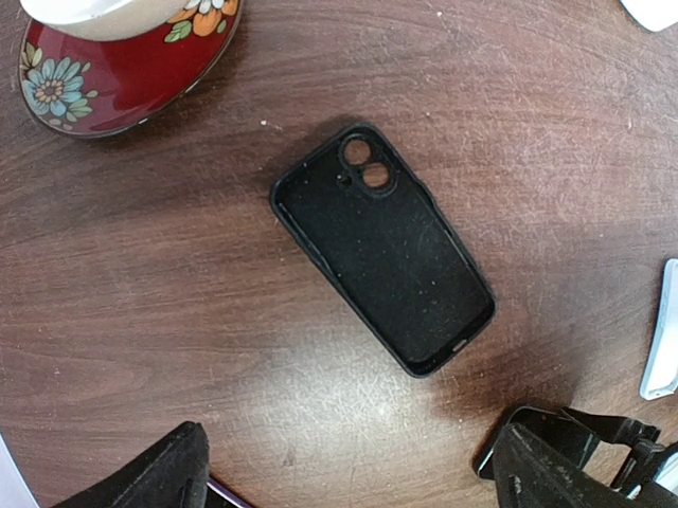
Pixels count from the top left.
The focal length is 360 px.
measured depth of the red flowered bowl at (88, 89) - 6.3 inches.
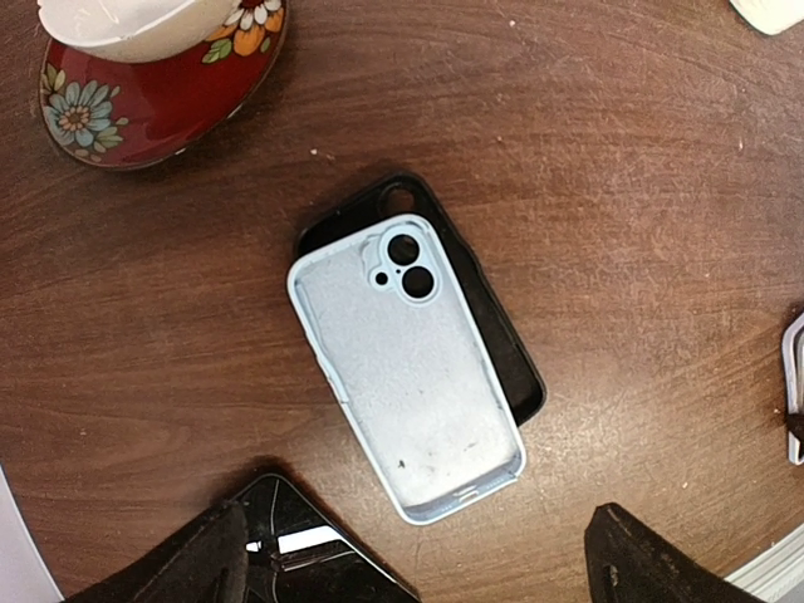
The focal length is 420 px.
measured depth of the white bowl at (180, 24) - 5.3 inches.
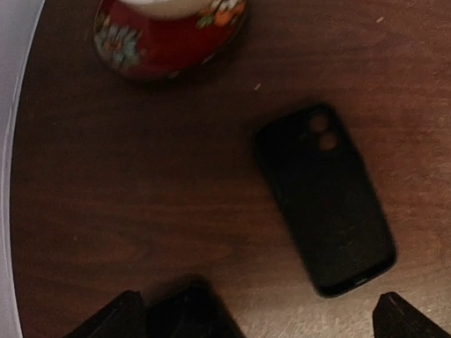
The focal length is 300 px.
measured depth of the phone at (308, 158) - 9.4 inches.
